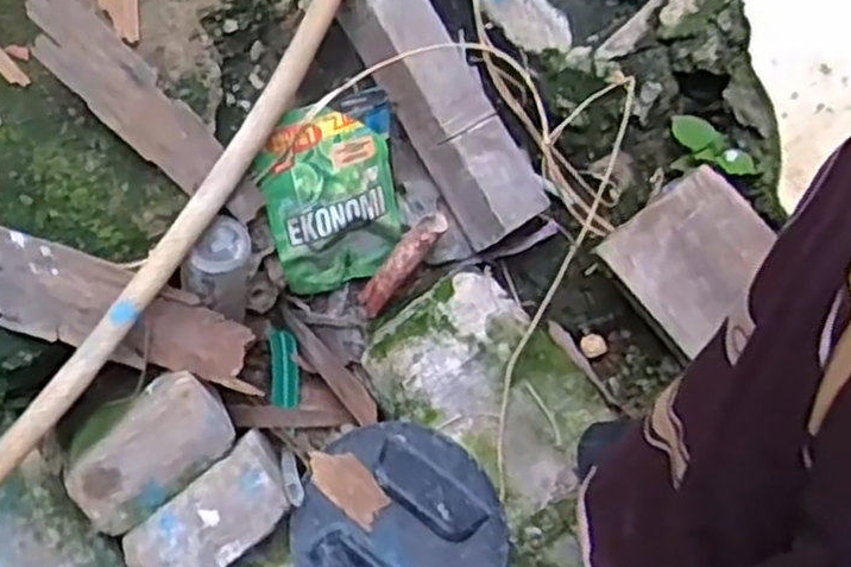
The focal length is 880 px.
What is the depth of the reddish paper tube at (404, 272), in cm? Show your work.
Edge pixels: (441, 213), (363, 315)
True size: about 9.9 cm
Size in pixels = sqrt((441 - 363)^2 + (315 - 213)^2) = 128 px
Distance = focal length * true size / size in pixels = 880 * 9.9 / 128 = 68.1 cm
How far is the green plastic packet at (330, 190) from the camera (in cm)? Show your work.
Edge pixels: (326, 109), (326, 294)
True size: about 13.8 cm
Size in pixels = 294 - 109 = 185 px
Distance = focal length * true size / size in pixels = 880 * 13.8 / 185 = 65.6 cm
